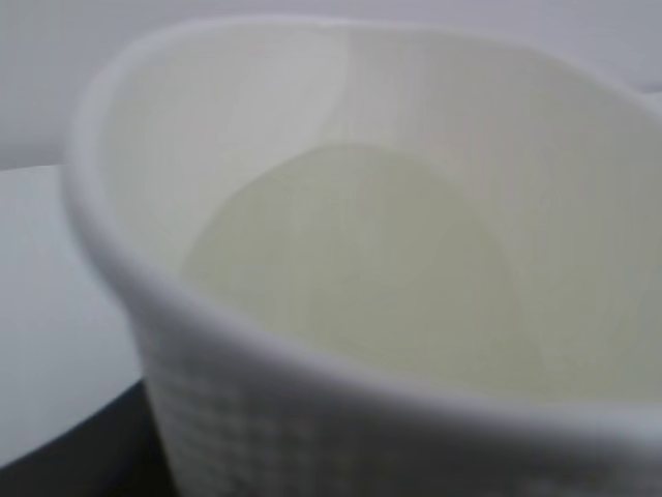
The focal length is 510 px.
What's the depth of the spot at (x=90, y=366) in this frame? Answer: 0.192 metres.
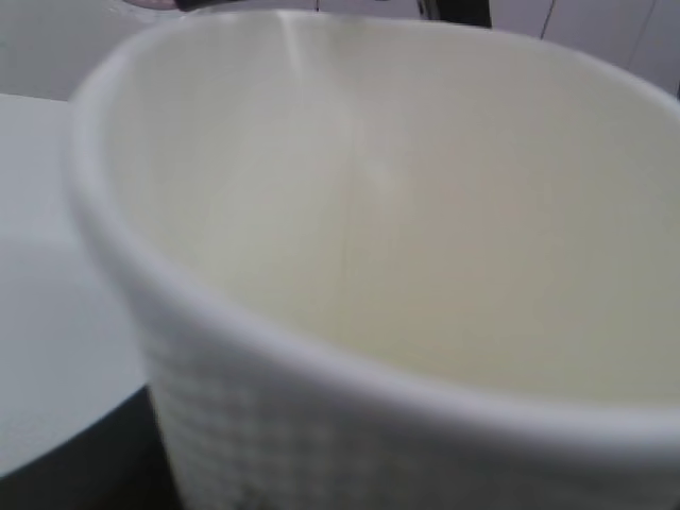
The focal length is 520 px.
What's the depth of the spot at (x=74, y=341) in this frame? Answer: 0.269 metres.
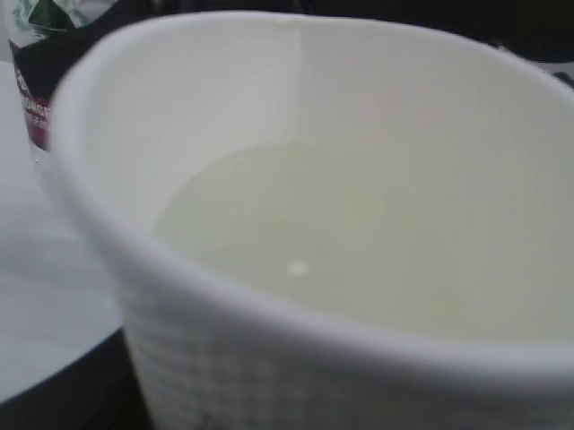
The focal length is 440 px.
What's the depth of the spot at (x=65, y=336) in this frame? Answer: 0.239 metres.
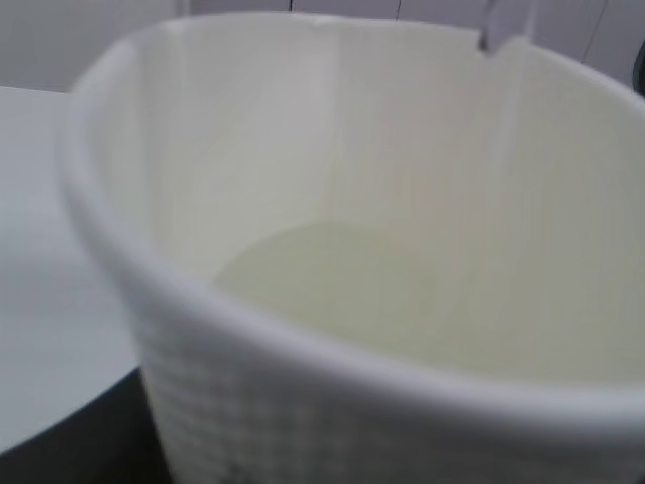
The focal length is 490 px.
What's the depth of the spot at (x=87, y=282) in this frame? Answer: 0.295 metres.
